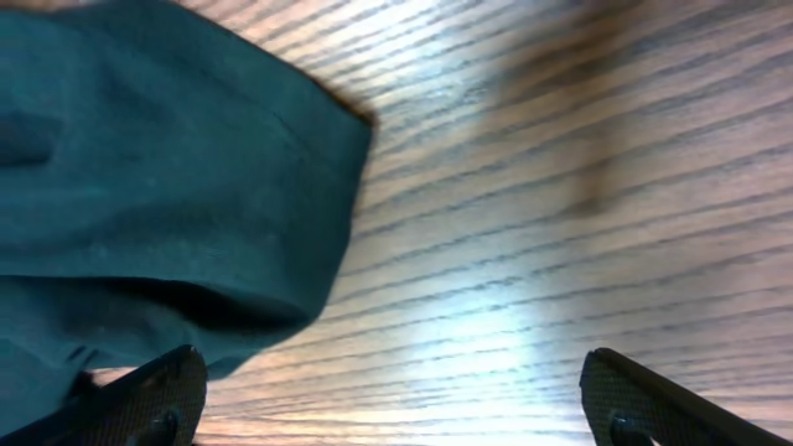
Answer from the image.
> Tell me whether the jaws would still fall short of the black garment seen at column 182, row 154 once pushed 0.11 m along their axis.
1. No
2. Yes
1.
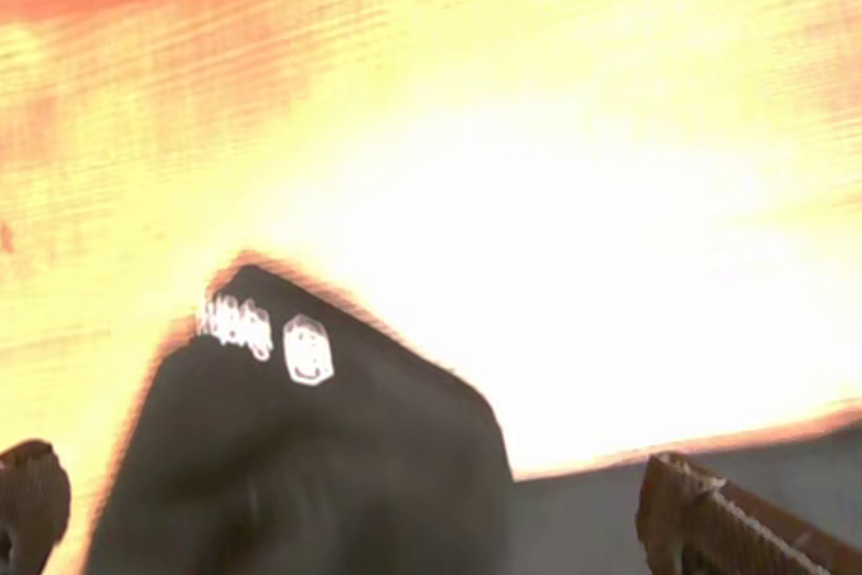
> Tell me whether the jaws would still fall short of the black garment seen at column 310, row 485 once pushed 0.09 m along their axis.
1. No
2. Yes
2.
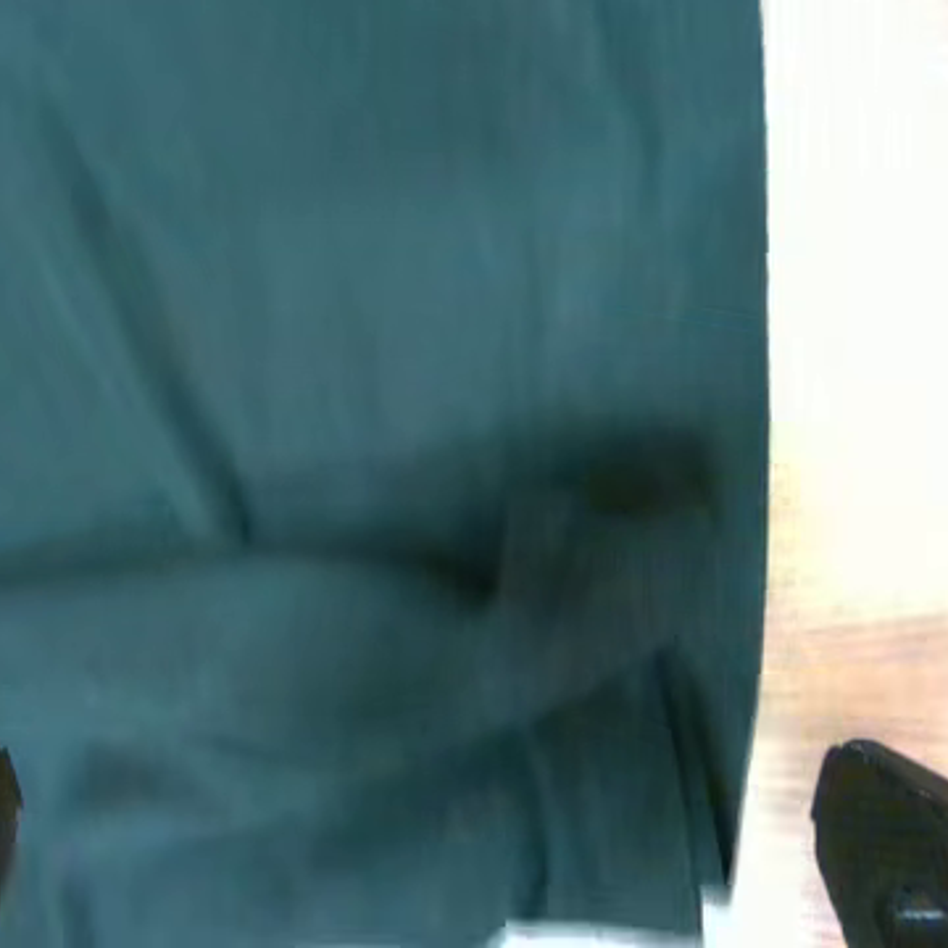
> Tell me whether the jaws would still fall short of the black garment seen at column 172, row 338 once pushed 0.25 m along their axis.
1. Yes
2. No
2.
